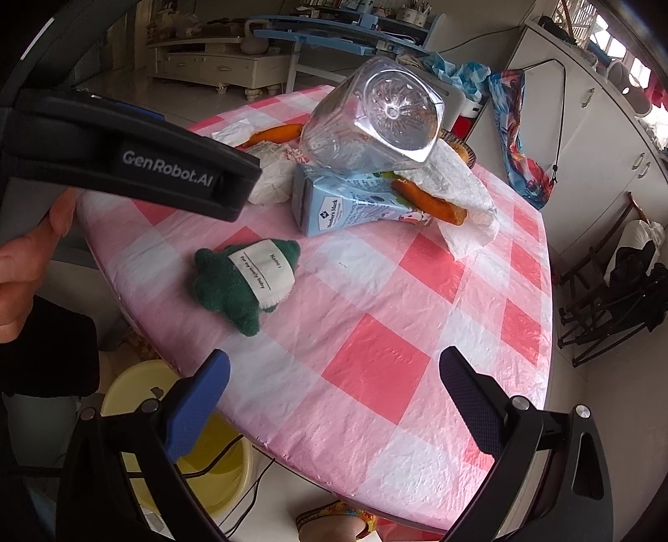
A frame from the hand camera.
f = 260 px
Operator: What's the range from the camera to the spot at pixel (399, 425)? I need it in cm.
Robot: 13.1 cm.
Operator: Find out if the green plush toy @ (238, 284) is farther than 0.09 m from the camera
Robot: Yes.
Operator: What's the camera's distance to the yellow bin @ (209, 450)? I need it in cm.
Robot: 33.9 cm.
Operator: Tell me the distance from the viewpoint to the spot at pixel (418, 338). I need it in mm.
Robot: 163 mm.
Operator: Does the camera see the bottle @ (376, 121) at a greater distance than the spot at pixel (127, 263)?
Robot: No.
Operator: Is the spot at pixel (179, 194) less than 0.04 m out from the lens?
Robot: No.
